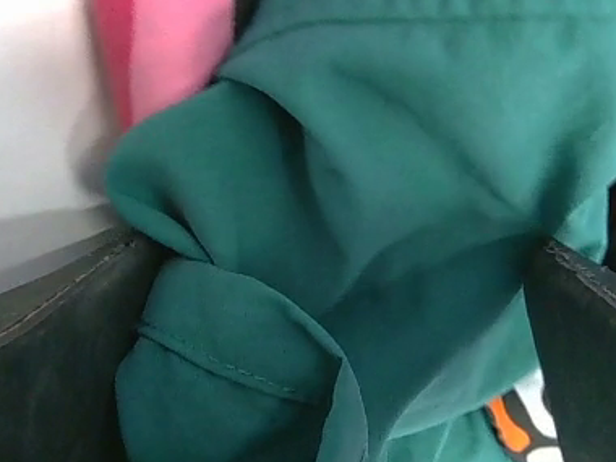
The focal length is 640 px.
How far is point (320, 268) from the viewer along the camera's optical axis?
0.13 metres

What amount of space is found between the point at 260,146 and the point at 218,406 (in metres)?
0.05

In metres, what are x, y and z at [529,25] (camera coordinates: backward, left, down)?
(-0.111, -0.040, -0.038)

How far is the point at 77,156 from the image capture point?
13.8 cm

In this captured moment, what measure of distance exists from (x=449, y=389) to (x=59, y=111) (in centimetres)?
10.7

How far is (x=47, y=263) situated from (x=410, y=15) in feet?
0.30

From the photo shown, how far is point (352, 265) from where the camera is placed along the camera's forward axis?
0.13 metres

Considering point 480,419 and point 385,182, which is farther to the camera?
point 480,419

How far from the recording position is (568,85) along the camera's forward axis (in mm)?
114

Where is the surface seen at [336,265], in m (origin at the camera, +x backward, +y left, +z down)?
(-0.130, -0.006, 0.007)

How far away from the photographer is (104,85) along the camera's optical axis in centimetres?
13.7

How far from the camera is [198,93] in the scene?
12.7 cm

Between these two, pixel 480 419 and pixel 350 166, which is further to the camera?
pixel 480 419

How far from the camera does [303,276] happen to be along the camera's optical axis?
0.13 meters

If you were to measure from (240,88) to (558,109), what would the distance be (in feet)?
0.20

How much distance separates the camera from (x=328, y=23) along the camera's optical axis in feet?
0.38

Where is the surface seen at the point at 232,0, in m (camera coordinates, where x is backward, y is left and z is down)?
(-0.129, 0.016, -0.048)

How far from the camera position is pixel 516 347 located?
0.498 feet

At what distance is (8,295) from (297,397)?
55mm

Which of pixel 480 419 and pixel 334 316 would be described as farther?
pixel 480 419

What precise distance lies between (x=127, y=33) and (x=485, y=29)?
69mm
